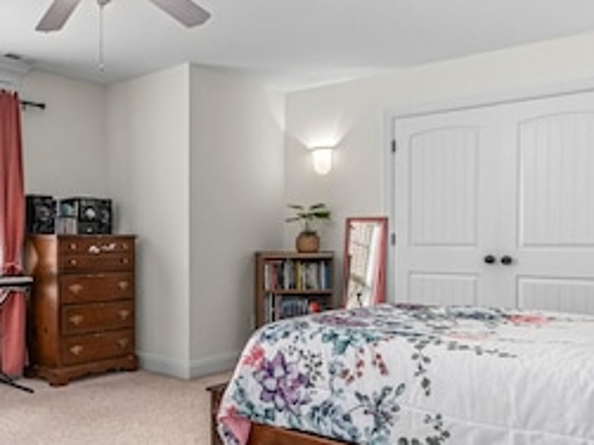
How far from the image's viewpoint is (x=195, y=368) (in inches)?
190

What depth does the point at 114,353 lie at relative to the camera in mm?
4799

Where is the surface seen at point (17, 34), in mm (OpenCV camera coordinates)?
(-1848, -1242, 3948)

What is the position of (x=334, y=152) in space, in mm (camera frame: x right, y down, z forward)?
(254, -582, 5589)

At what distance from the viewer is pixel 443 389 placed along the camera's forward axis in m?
2.45

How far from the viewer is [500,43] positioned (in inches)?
187

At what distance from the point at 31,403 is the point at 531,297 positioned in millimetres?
3433

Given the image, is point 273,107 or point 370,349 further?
point 273,107

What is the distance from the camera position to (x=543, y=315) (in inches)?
139

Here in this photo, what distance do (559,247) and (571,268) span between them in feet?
0.51

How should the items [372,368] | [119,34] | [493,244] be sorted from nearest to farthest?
[372,368], [119,34], [493,244]

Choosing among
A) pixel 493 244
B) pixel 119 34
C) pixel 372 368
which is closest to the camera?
pixel 372 368

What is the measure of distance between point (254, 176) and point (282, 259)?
762 millimetres

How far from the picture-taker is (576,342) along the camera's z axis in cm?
274

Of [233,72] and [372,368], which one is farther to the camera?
[233,72]

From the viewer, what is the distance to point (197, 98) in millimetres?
4929

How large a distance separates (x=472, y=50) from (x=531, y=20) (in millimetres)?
626

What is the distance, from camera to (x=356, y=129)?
18.0 ft

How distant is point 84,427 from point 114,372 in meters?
1.44

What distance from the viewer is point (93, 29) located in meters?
3.93

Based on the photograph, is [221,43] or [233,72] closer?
[221,43]

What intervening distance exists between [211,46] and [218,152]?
935mm

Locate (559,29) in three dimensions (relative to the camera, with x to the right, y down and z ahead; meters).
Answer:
(1.57, -1.21, 4.51)
